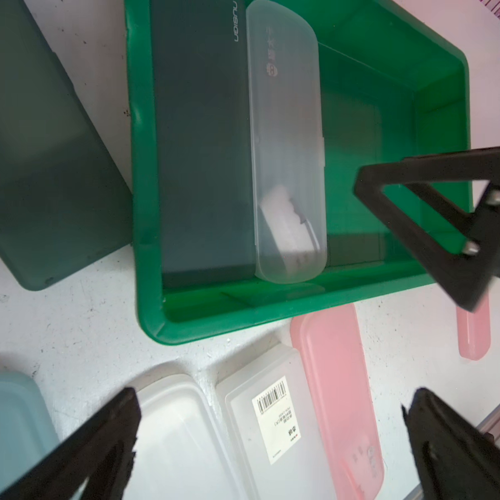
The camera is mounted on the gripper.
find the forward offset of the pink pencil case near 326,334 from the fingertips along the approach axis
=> 14.1 centimetres or so.
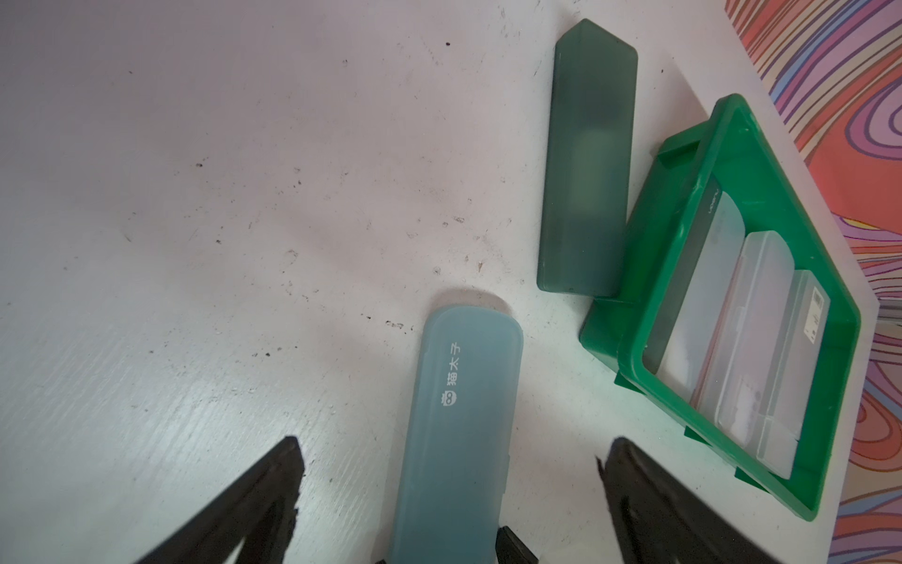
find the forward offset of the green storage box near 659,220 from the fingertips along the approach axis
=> 19.6 centimetres or so.
